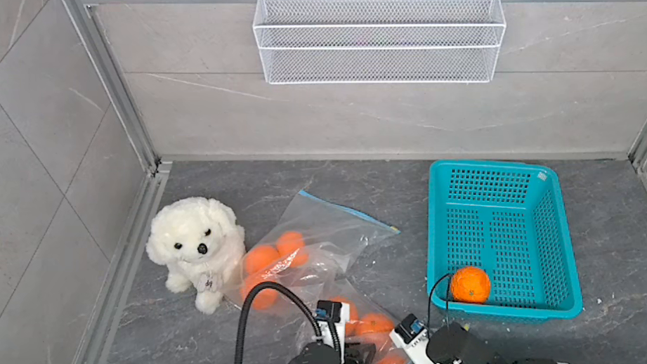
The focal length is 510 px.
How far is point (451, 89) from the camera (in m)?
1.118
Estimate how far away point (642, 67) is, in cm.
107.9
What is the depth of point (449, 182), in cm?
110.6
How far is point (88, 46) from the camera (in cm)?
99.7
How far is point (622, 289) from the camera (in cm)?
100.6
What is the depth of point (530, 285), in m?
1.006
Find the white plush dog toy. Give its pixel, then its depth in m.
(201, 242), 0.861 m
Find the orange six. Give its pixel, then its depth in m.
(287, 242), 1.006 m
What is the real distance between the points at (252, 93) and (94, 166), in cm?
35.5
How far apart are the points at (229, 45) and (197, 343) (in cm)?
58.5
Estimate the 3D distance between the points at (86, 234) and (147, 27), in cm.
42.7
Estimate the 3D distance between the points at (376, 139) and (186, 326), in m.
0.590
